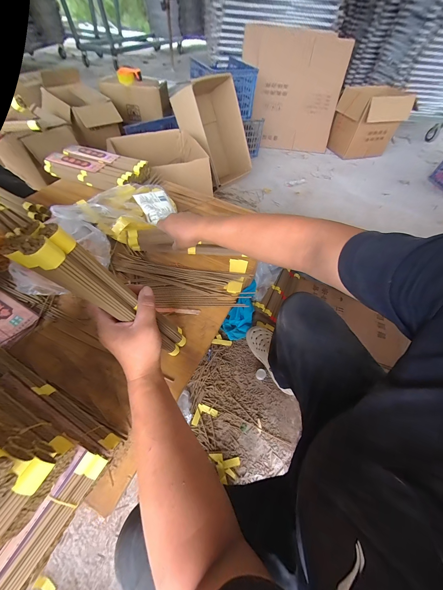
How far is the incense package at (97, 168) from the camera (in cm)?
76.9
